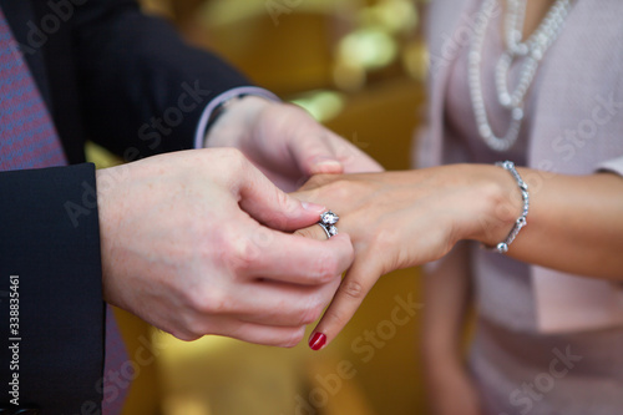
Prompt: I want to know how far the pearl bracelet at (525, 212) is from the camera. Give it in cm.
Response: 50.2 centimetres

